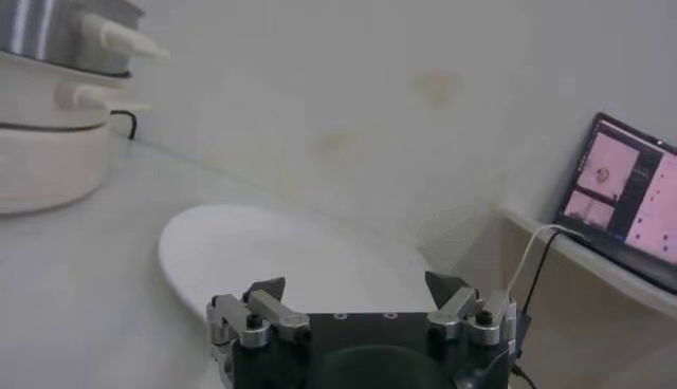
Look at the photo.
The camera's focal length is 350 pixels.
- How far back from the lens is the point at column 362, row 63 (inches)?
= 25.6
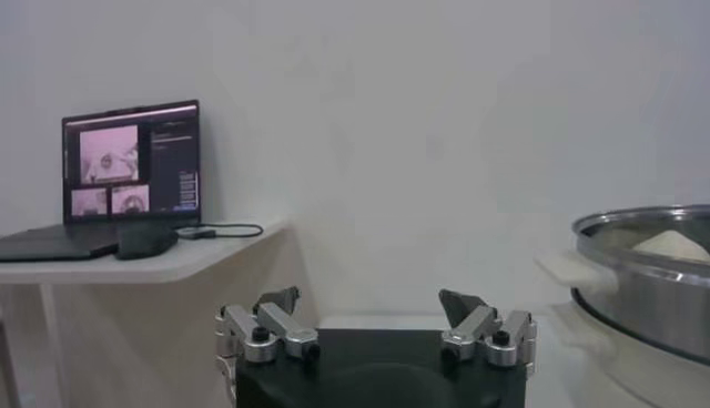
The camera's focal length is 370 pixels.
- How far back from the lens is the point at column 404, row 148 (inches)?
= 27.3
